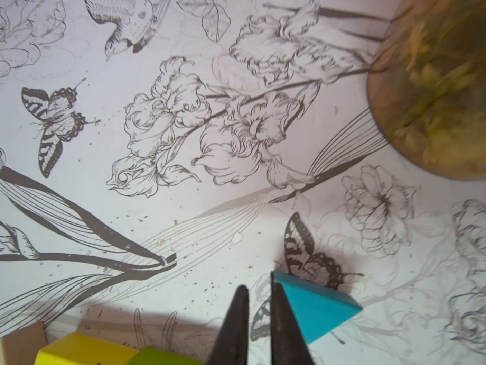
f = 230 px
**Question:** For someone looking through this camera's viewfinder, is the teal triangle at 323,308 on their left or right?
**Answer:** right

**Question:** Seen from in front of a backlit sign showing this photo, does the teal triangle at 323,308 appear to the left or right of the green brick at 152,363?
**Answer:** right

